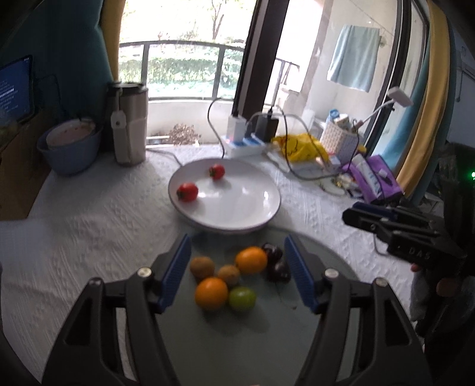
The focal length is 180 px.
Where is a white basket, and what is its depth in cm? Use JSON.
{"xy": [341, 139], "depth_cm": 41.8}
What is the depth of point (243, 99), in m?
0.463
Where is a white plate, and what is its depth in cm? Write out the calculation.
Location: (237, 220)
Edges: (168, 194), (280, 198)
Size in the image = sqrt((280 - 168)**2 + (198 - 194)**2) = 112 px
Physical size ~ 17.1 cm
Depth = focal length * physical size / size in the image = 180 * 17.1 / 112 = 27.5 cm
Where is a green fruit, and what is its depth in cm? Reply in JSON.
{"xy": [242, 298], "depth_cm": 15.9}
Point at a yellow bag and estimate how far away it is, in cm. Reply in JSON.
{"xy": [299, 147], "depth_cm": 38.9}
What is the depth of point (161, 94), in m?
1.527
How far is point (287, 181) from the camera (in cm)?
37.8
